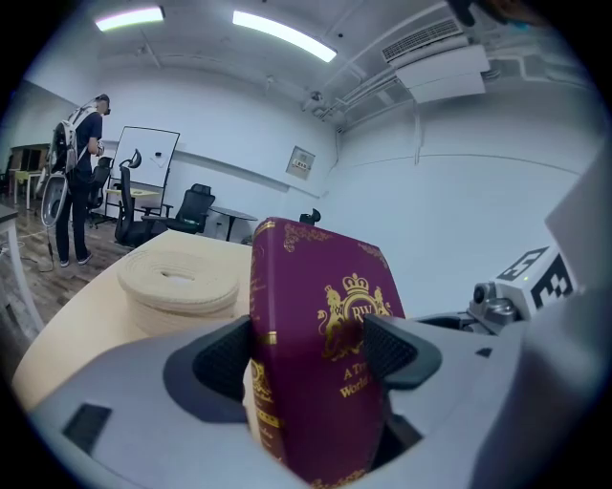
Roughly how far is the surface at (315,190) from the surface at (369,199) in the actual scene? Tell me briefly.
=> Around 1.26 m, point to point.
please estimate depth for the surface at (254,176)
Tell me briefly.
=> Its depth is about 2.34 m.
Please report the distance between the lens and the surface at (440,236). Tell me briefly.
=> That's 1.02 m.
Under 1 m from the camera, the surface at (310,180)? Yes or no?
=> no
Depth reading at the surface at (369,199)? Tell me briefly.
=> Close to 1.83 m.
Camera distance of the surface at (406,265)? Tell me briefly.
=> Somewhere near 1.26 m.
